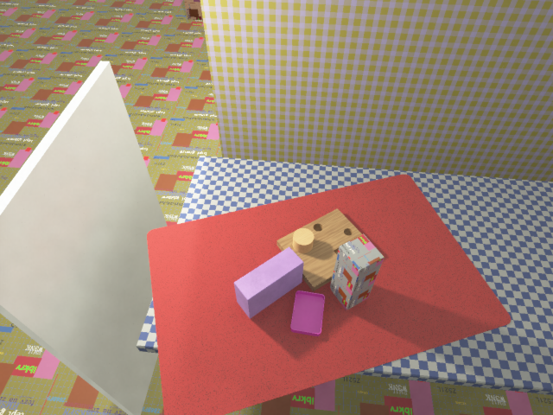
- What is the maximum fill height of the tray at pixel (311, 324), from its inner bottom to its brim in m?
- 0.01 meters
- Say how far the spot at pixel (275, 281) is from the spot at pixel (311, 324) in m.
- 0.11 meters
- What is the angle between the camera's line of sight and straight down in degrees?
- 40°
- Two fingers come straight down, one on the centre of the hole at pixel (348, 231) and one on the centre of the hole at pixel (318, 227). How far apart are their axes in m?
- 0.07 meters
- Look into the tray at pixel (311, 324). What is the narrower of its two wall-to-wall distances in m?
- 0.05 meters
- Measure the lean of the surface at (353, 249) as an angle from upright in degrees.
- 90°
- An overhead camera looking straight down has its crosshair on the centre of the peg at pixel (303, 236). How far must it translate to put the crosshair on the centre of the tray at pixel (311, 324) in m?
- 0.15 meters
